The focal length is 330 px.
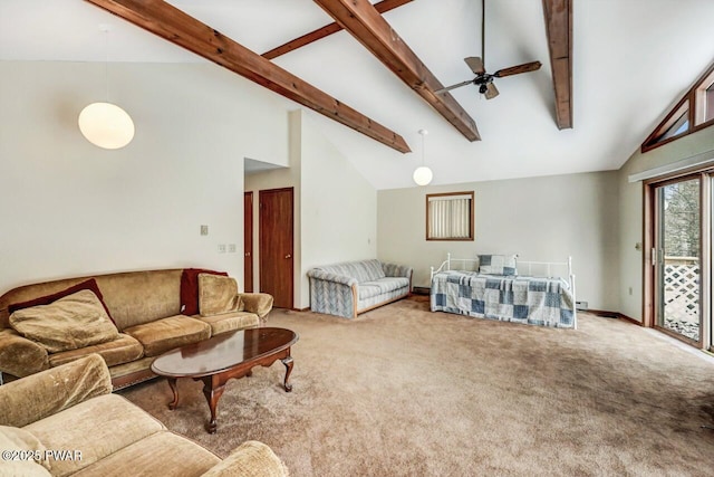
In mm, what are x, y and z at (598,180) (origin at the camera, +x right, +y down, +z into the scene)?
(3851, -925, 5297)

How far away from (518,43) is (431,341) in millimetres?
3380

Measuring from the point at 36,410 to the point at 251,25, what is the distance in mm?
3151

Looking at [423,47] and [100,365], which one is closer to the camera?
[100,365]

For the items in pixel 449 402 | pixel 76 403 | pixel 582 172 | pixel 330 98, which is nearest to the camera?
pixel 76 403

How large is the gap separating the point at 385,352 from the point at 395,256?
12.2 ft

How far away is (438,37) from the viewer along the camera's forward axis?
3.45 m

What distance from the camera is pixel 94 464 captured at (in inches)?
50.6

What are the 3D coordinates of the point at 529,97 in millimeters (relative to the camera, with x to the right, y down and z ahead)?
(2159, -1760, 4160)

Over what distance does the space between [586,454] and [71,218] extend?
4407mm

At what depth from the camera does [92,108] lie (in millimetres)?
2740

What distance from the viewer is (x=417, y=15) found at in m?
3.14

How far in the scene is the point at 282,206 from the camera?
218 inches

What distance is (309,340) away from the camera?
401cm

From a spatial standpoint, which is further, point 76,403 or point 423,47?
point 423,47

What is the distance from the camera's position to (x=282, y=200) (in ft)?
18.1

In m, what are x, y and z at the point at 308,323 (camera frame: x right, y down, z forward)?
(-0.69, 1.21, 4.75)

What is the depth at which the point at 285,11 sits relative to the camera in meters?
2.89

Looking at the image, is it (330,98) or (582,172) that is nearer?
(330,98)

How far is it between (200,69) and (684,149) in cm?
570

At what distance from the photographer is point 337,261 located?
242 inches

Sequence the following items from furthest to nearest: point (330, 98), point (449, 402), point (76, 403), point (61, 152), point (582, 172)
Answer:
point (582, 172), point (330, 98), point (61, 152), point (449, 402), point (76, 403)

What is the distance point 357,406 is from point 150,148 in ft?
11.1
